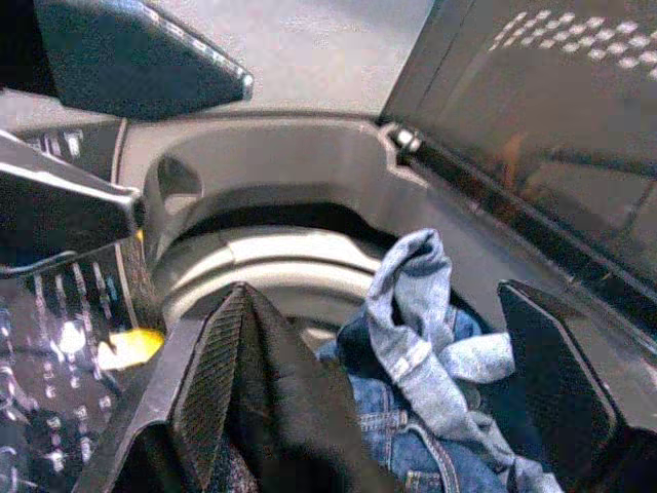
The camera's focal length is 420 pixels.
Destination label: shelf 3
Am I right that the dark cloth at (293, 421) is closer to the camera than the surface at (257, 196), or not? Write 1 for yes and 0 for no.
1

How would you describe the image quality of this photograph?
The image is grainy and somewhat soft, with visible noise.

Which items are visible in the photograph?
Gripper fingers, denim garments, dark fabric, a top-loading washing machine, its open lid and control panel

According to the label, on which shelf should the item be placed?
Shelf 3

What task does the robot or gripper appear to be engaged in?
It appears to be loading laundry into a washing machine or unloading it.

